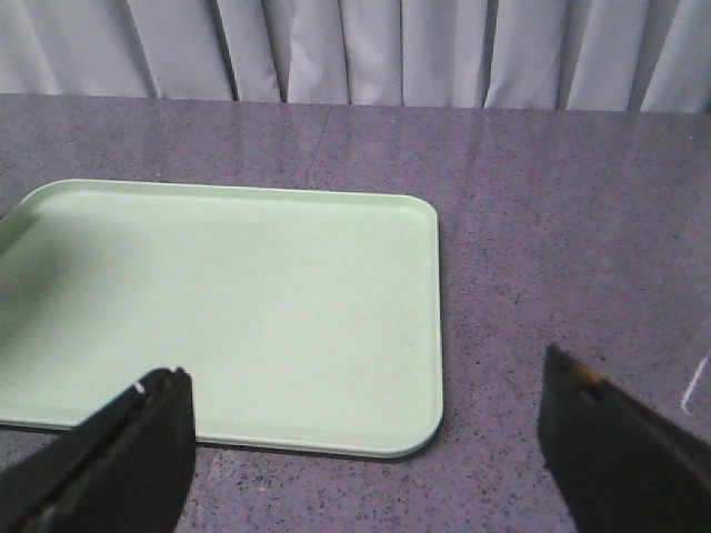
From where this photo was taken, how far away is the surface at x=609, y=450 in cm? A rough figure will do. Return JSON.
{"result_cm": 9}
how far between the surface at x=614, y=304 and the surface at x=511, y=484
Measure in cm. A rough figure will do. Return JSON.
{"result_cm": 18}
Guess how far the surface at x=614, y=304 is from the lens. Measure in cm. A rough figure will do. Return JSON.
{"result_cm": 41}
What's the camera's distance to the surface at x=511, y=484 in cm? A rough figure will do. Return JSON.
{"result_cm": 30}
